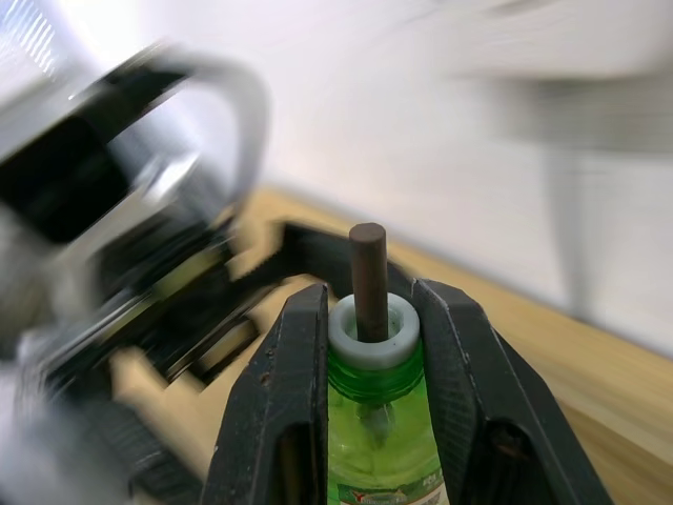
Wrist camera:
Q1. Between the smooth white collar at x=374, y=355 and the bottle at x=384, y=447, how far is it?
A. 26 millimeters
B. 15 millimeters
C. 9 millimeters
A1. A

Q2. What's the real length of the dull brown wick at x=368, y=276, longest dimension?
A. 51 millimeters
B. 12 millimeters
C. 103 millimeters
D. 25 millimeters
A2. D

